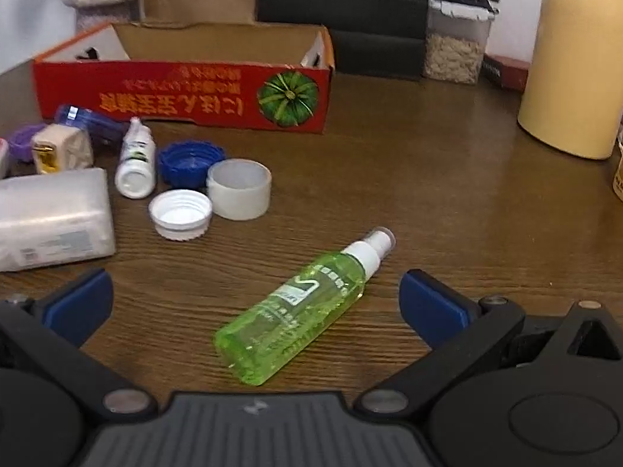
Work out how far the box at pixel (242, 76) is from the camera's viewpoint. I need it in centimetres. That's 41.2 centimetres.
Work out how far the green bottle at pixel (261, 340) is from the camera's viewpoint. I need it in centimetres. That's 18.1 centimetres.
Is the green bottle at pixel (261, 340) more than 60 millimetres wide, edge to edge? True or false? false
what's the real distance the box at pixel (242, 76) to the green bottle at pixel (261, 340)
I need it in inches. Just about 11.1 inches.
